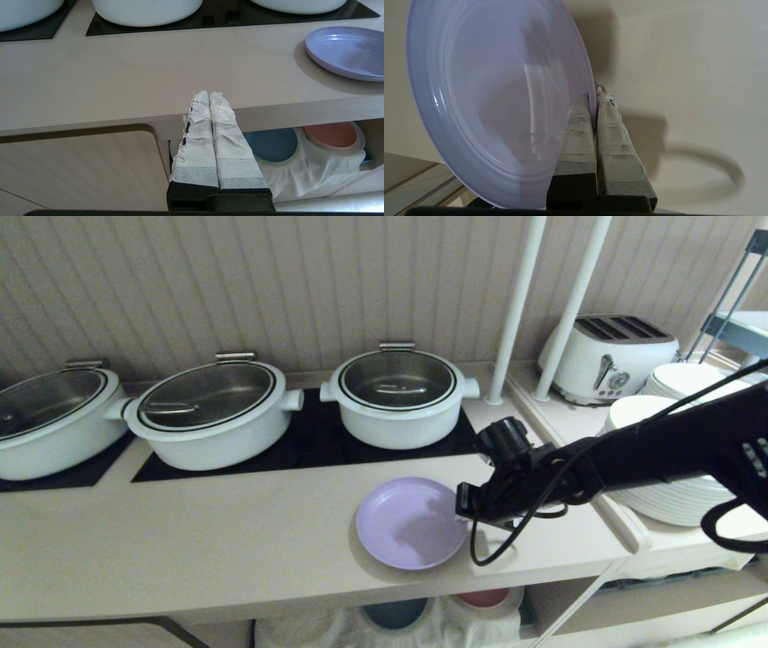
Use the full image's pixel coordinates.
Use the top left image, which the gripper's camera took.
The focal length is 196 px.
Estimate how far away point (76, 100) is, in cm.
36.5
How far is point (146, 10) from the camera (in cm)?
47.7
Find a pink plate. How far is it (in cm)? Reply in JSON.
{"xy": [330, 133], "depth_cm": 79.8}
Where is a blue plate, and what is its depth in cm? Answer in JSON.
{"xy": [272, 144], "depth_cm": 78.1}
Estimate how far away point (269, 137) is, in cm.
79.9
